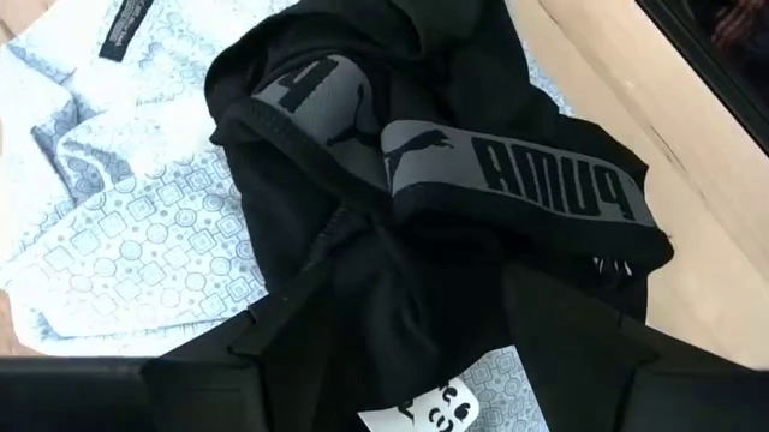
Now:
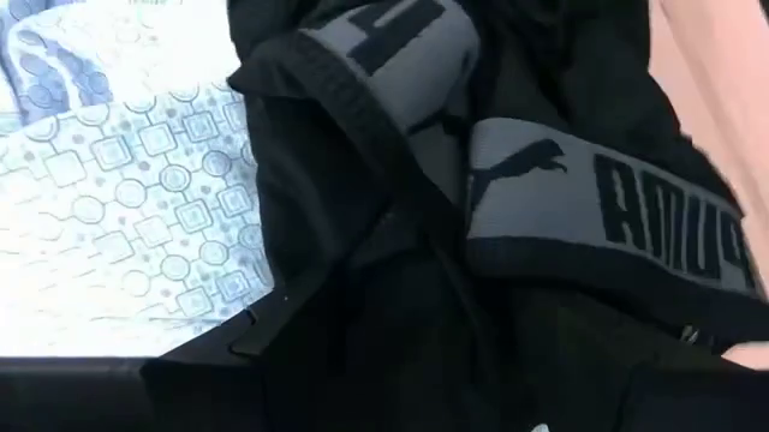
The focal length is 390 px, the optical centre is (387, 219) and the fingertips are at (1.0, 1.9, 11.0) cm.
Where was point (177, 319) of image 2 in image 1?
[201, 320]
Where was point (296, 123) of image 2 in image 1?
[258, 156]
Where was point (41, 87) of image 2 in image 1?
[84, 179]
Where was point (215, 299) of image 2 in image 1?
[227, 300]
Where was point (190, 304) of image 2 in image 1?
[209, 307]
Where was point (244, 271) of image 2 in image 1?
[245, 277]
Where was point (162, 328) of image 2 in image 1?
[192, 329]
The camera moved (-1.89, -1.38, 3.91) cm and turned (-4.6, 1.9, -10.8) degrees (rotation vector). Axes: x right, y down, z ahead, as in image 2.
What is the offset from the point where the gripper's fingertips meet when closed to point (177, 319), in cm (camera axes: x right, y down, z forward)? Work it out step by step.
Same point in image 1: (201, 320)
Lens distortion: small
Without the rotation = (201, 320) rotated by (4.6, -1.9, 10.8) degrees = (175, 251)
Disparity in y = 251 − 319 = -68 px
Pixels from centre = 251 − 219 = 32 px
Depth = (focal length × move down − pixels from centre × move ahead) / disparity = (390 × (-1.38) − 32 × 3.91) / (-68) = (-538.2 − 125.12) / (-68) = -663.32 / (-68) = 9.8 cm
Right of the camera = (x − centre x) × depth / focal length = (177 − 387) × 9.8 / 390 = -5.3 cm
Down from the camera = (y − centre y) × depth / focal length = (319 − 219) × 9.8 / 390 = 2.5 cm
From the fingertips = (right, down, depth) − fingertips = (-5.3, 2.5, 9.8) − (1.0, 1.9, 11.0) = (-6.3, 0.6, -1.2) cm
Between the fingers? no
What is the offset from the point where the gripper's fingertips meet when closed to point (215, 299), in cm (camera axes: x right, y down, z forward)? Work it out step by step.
Same point in image 1: (227, 300)
Lens distortion: small
Without the rotation = (227, 300) rotated by (4.6, -1.9, 10.8) degrees = (204, 236)
Disparity in y = 236 − 299 = -63 px
Pixels from centre = 236 − 219 = 17 px
Depth = (focal length × move down − pixels from centre × move ahead) / disparity = (390 × (-1.38) − 17 × 3.91) / (-63) = (-538.2 − 66.47) / (-63) = -604.67 / (-63) = 9.6 cm
Right of the camera = (x − centre x) × depth / focal length = (215 − 387) × 9.6 / 390 = -4.2 cm
Down from the camera = (y − centre y) × depth / focal length = (299 − 219) × 9.6 / 390 = 2.0 cm
From the fingertips = (right, down, depth) − fingertips = (-4.2, 2.0, 9.6) − (1.0, 1.9, 11.0) = (-5.2, 0.1, -1.4) cm
Between the fingers? no
